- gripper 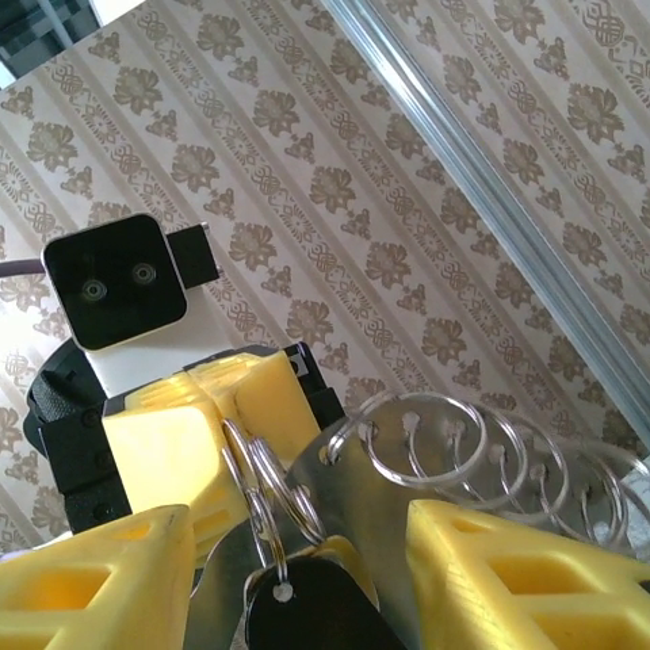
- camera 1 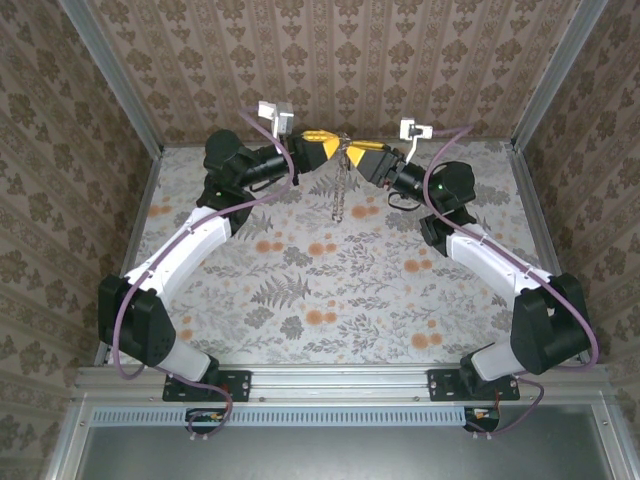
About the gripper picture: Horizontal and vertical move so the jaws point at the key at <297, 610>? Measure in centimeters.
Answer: 0.1 centimeters left / 1.3 centimeters down
